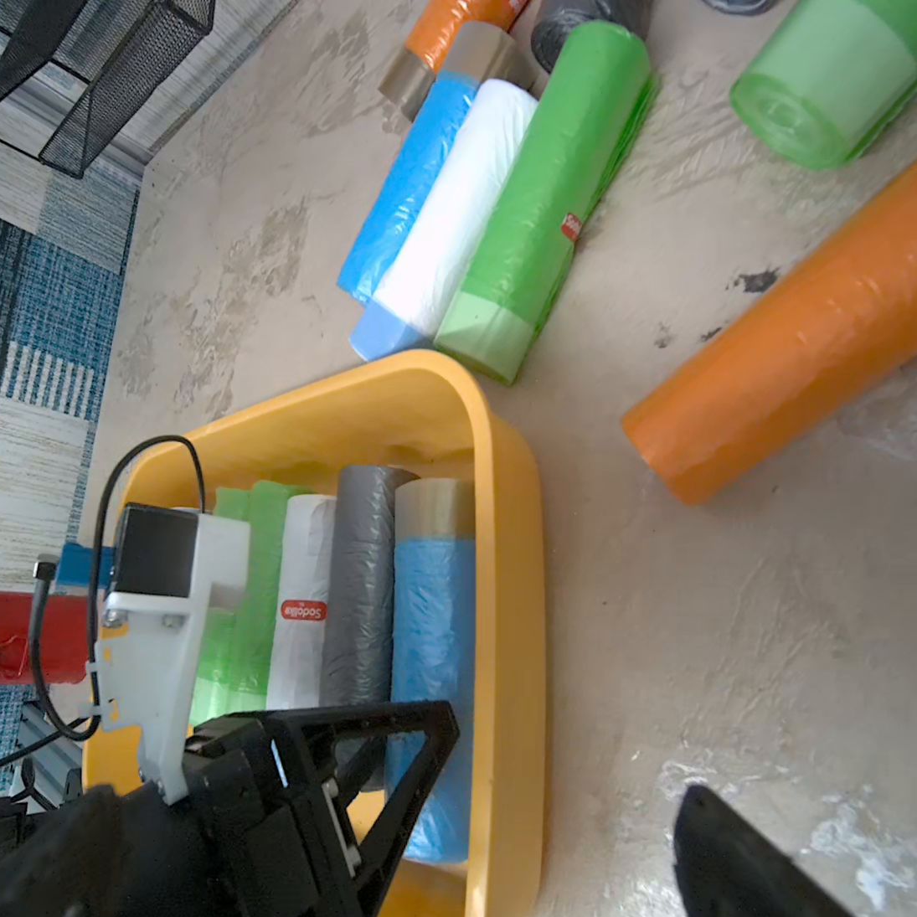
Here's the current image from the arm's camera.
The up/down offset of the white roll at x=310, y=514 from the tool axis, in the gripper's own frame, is 6 centimetres down.
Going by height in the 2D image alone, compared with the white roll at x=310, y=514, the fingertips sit lower.
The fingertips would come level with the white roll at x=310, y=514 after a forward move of 22 centimetres.
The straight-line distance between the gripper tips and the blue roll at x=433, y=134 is 33 centimetres.
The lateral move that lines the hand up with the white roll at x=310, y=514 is 5 centimetres left.
